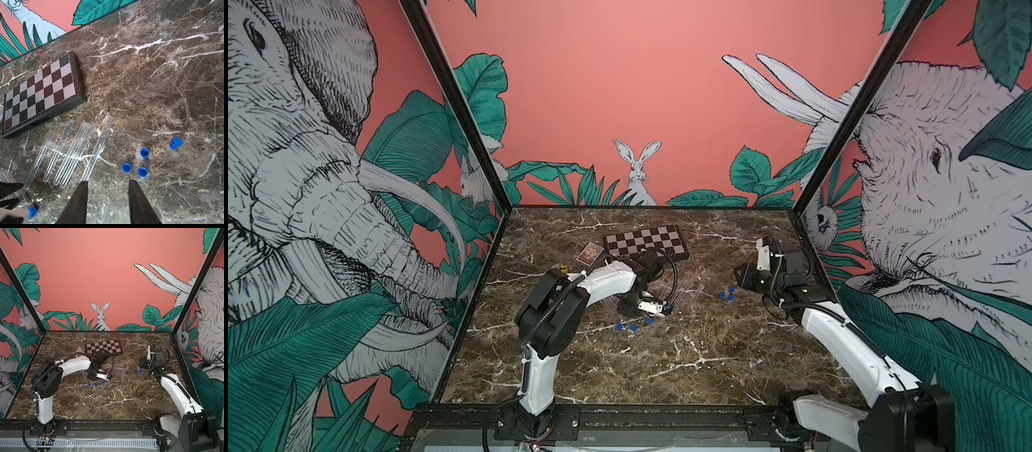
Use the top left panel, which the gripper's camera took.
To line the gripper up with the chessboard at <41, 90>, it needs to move 18.6 centimeters left.
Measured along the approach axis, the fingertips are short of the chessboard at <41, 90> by 28.2 centimeters.
